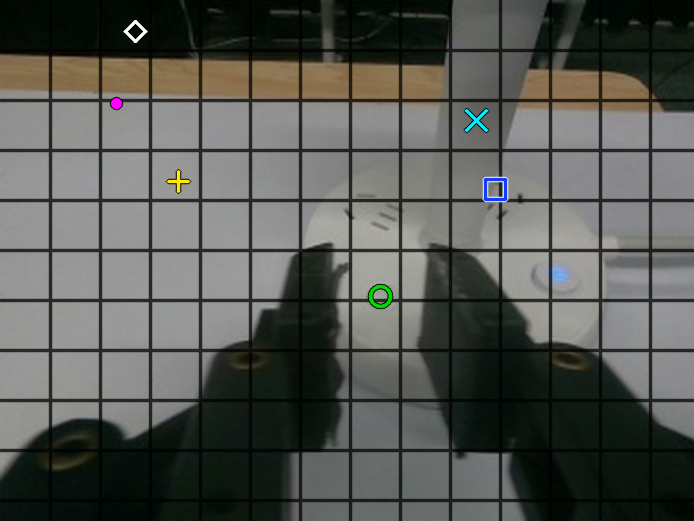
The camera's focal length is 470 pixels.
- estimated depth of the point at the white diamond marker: 1.515 metres
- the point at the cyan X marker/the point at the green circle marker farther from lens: the point at the green circle marker
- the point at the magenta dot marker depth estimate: 0.320 metres
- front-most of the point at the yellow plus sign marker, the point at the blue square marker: the point at the blue square marker
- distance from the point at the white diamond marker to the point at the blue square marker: 1.672 metres
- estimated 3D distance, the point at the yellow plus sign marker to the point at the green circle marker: 0.151 metres
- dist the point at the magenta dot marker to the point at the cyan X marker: 0.276 metres
